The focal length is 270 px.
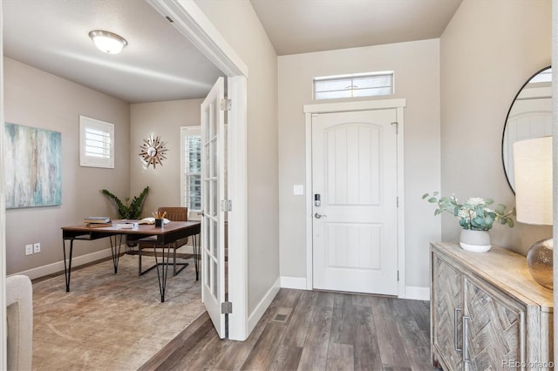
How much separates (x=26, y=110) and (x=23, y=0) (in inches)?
66.9

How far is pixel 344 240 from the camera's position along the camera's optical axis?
10.1ft

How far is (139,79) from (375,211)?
3.62 m

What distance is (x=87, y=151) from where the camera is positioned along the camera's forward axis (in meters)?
4.20

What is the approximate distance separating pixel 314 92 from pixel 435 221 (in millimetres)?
1941

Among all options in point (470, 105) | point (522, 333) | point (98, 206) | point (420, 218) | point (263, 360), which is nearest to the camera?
point (522, 333)

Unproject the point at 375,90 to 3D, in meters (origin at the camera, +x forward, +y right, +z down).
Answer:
(3.04, 1.07, -1.06)

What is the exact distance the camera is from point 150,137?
4910 millimetres

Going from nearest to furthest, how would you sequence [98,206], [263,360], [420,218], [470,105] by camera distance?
[263,360], [470,105], [420,218], [98,206]

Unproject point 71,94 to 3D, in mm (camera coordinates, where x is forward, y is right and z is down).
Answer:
(3943, -2995, -1312)

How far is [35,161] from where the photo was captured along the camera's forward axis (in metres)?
3.43

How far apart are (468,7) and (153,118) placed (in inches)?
183

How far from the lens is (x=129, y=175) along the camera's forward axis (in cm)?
499

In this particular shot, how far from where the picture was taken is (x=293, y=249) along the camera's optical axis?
10.5ft

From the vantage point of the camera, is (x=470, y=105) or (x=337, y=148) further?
(x=337, y=148)

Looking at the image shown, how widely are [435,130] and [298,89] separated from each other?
1.55 meters

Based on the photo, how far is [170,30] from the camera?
2.62 m

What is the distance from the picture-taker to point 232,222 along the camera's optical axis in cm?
211

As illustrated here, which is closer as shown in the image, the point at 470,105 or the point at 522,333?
the point at 522,333

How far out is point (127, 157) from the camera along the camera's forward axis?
4.95 meters

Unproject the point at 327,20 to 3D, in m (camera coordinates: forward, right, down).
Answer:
(2.54, 0.45, -1.53)

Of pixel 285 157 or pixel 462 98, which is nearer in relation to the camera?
pixel 462 98

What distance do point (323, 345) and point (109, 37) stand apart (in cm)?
337
